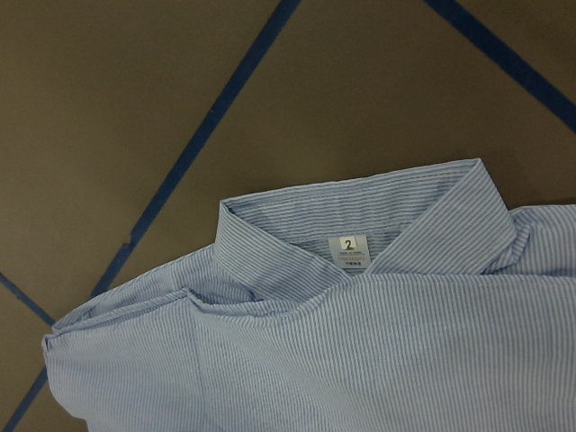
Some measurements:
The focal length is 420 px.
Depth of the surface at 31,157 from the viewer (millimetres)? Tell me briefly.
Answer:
Looking through the camera, the surface at 31,157 is about 328 mm away.
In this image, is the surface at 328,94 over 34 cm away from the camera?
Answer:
No
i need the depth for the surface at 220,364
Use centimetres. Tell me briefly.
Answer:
The distance from the camera to the surface at 220,364 is 31.6 cm.
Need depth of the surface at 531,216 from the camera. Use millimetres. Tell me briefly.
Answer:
In camera coordinates, the surface at 531,216 has a depth of 229 mm.
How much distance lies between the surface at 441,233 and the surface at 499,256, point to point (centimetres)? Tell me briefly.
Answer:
As the crow flies, the surface at 441,233 to the surface at 499,256 is 3.4 cm.
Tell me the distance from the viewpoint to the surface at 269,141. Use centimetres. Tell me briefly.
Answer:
The range from the camera to the surface at 269,141 is 27.2 cm.
